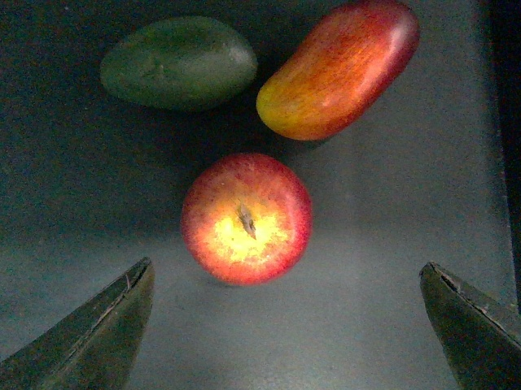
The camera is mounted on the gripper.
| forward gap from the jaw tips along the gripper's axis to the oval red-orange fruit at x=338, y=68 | 133 mm |
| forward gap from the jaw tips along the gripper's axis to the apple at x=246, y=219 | 61 mm |
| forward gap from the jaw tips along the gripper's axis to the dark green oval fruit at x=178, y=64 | 129 mm |
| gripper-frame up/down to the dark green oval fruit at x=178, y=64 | up: 44 mm |
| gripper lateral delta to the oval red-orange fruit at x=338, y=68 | right: 38 mm |
